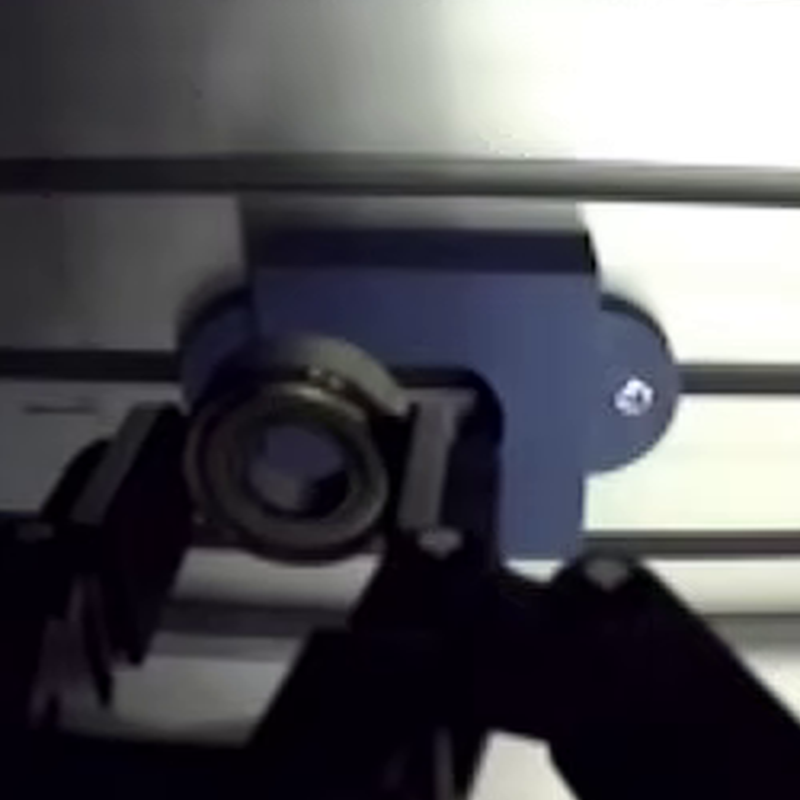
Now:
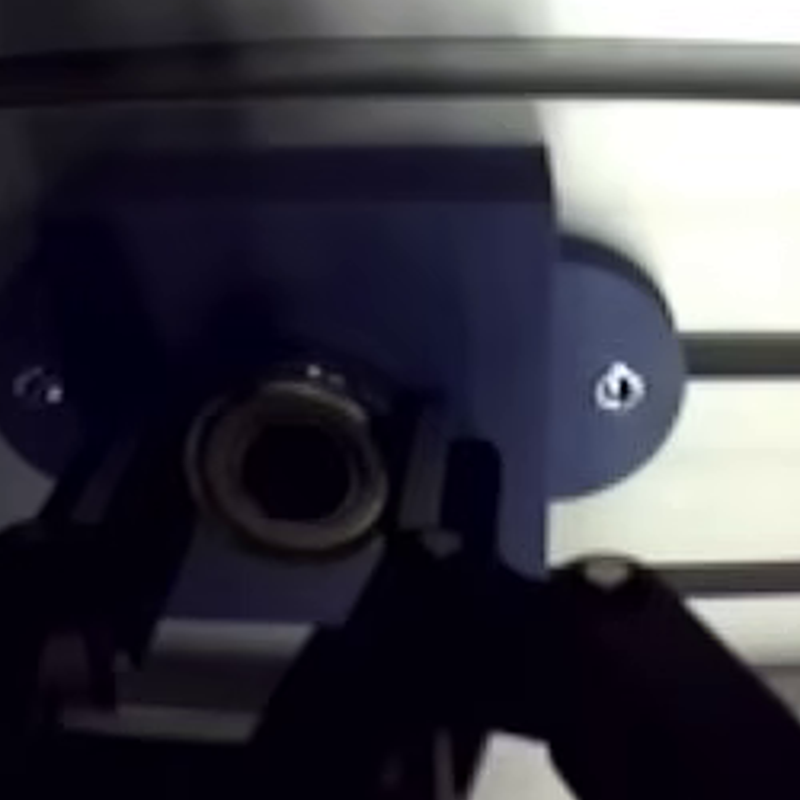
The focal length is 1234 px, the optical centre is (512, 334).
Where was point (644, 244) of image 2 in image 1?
[654, 301]
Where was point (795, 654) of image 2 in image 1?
[750, 604]
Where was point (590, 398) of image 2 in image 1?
[611, 405]
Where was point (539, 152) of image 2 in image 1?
[585, 237]
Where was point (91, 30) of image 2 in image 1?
[284, 142]
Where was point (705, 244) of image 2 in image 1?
[699, 301]
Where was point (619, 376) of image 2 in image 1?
[634, 389]
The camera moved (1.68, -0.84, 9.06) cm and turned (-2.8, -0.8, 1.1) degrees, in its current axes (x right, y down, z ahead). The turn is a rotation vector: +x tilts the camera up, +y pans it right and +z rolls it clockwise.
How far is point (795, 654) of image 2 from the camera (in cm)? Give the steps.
Match in image 1: (750, 604)
Lens distortion: too large to triangulate
Estimated depth ~ 24.2 cm
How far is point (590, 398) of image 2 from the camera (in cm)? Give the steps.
Match in image 1: (611, 405)
Lens distortion: small
Corrected for the turn = (611, 405) rotated by (2.8, 0.8, -1.1) degrees = (629, 343)
Shift in y = 343 - 398 = -55 px
Pixels from centre = 343 - 334 = 9 px
Depth = (focal length * move down - pixels from centre * move ahead) / shift = (1234 * (-0.84) - 9 * 9.06) / (-55) = (-1036.56 - 81.54) / (-55) = -1118.1 / (-55) = 20.3 cm
